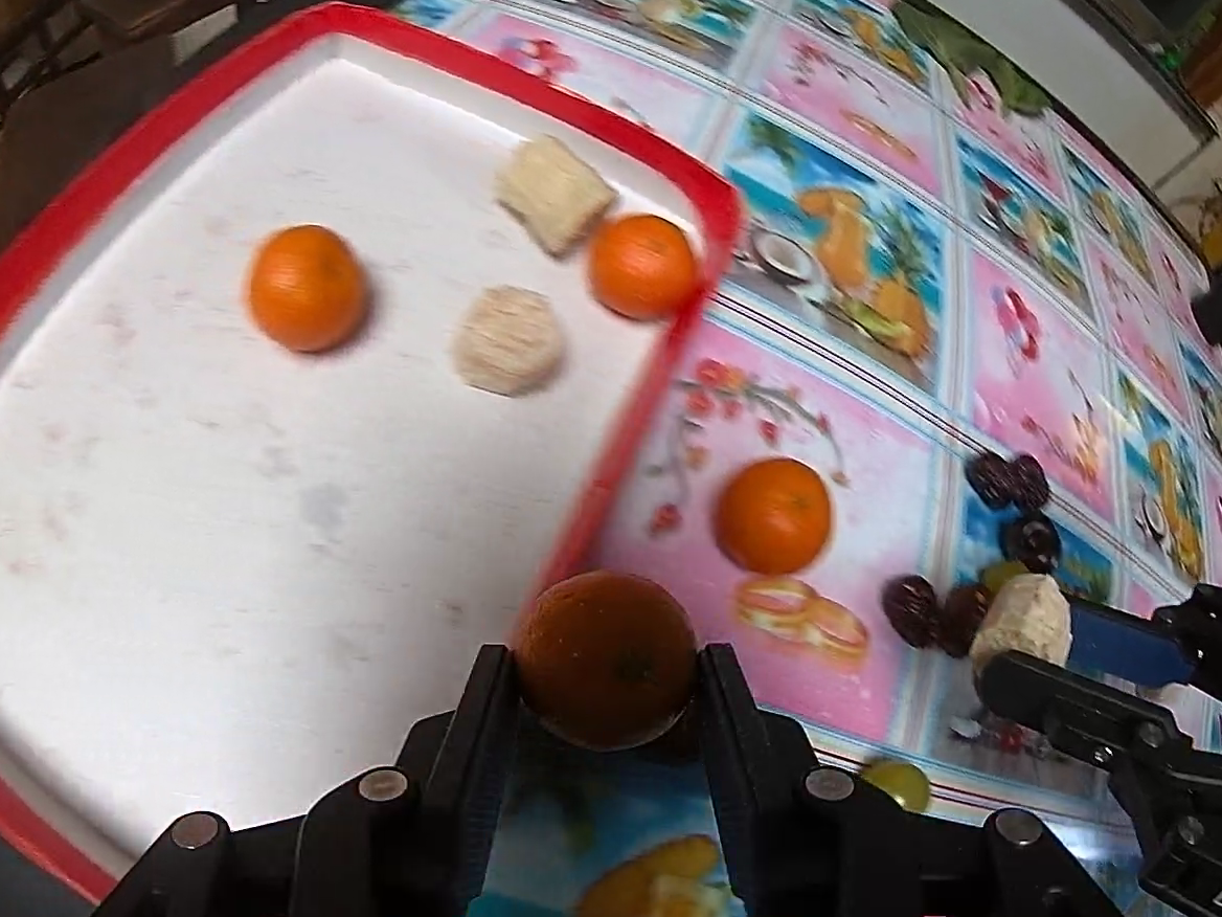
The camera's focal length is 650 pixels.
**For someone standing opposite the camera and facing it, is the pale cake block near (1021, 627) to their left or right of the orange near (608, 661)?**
left

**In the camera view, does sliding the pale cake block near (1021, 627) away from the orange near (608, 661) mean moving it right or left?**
right

